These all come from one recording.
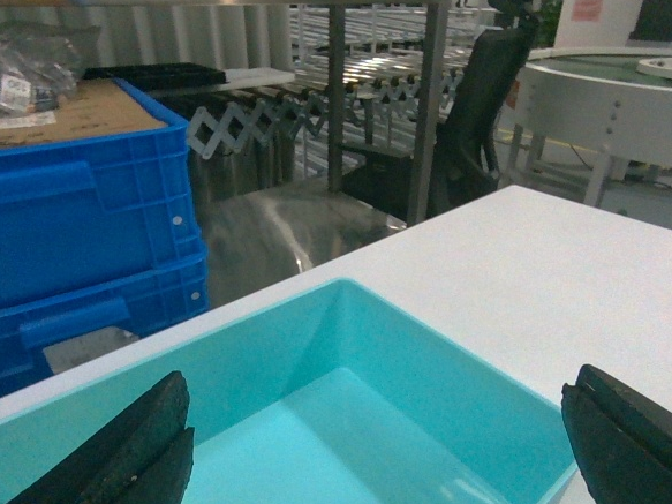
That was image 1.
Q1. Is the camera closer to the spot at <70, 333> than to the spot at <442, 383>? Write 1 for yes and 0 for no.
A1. 0

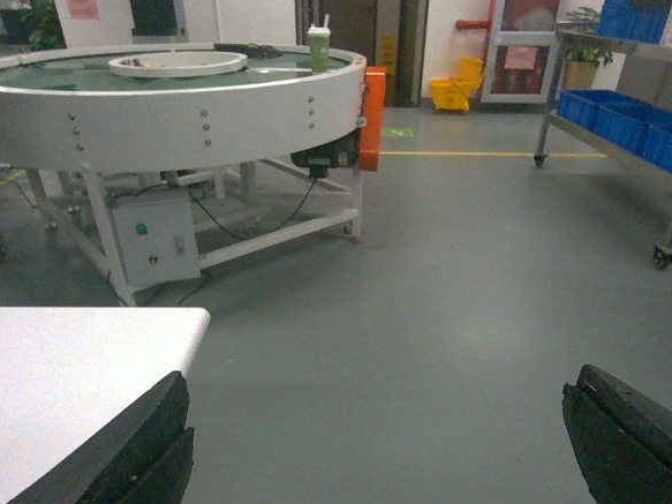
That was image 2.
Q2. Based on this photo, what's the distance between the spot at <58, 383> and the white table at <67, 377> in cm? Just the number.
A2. 0.9

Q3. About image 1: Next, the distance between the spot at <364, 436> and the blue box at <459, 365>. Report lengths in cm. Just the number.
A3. 10.8

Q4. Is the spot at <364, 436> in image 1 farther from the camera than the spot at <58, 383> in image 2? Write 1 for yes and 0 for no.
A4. 0

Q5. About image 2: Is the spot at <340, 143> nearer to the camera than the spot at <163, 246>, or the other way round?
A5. spot at <163, 246>

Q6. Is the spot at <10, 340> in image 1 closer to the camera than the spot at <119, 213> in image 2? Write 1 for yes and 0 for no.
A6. 1

